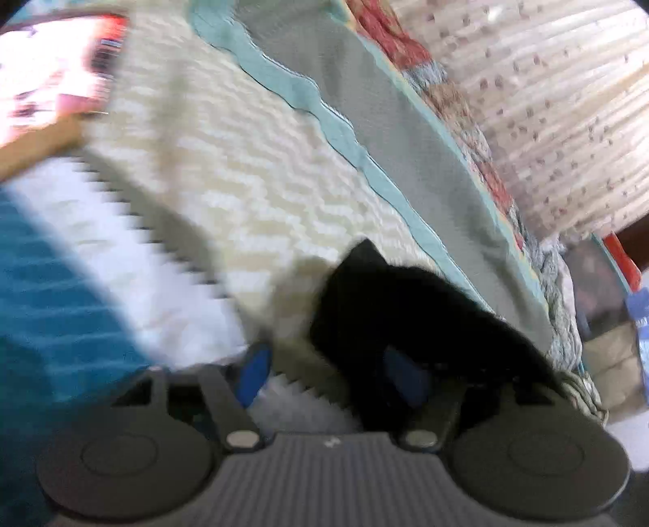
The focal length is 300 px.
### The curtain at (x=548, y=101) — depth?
87.7 cm

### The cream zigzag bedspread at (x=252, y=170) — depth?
19.2 cm

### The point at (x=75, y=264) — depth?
8.5 cm

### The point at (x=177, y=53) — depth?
19.3 cm

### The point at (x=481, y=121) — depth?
105.2 cm

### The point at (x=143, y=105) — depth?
14.5 cm

